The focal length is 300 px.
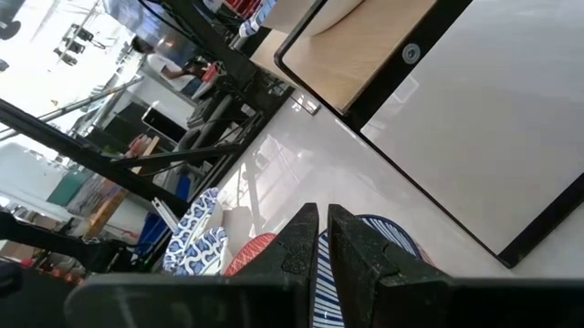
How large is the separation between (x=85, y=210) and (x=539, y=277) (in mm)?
2646

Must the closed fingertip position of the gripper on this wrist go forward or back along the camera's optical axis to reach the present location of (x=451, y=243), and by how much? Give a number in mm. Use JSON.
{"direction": "forward", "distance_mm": 103}

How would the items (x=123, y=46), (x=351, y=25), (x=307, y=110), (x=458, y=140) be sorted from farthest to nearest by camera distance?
(x=123, y=46) → (x=307, y=110) → (x=458, y=140) → (x=351, y=25)

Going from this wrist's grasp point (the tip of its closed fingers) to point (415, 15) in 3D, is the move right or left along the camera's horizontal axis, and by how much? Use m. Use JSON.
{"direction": "right", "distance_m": 0.036}

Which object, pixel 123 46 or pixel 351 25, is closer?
pixel 351 25

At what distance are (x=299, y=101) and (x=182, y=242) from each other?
1.217ft

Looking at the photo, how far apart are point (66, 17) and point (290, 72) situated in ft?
13.61

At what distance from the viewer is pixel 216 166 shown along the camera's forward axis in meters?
0.82

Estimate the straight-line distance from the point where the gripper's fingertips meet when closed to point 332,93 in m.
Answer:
0.05

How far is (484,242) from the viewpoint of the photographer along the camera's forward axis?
195 mm

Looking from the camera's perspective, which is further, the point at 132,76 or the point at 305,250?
the point at 132,76

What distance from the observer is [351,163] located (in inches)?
14.05

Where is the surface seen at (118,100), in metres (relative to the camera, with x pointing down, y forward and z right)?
(-0.749, 3.398, -2.048)

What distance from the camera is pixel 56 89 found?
315.6 centimetres

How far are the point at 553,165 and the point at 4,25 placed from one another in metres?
4.29

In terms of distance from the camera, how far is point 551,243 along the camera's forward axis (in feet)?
0.55

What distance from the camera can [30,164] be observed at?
274.7 cm

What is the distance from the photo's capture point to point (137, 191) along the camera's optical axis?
718 mm

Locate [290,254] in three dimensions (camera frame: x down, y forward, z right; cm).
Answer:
(2.0, 6.7, -0.1)

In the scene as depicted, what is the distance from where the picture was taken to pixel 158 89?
3.54 metres

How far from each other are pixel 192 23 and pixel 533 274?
652 mm

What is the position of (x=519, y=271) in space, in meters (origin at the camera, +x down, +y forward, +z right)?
(0.063, 0.172, 0.132)

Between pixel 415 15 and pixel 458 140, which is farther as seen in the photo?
pixel 458 140

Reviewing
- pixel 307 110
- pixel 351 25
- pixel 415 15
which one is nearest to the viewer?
pixel 415 15

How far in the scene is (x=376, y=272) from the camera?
0.198ft

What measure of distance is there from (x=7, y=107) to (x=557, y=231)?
2.852ft

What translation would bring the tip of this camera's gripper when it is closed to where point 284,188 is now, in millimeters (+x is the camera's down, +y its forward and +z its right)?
(17, 349, -27)
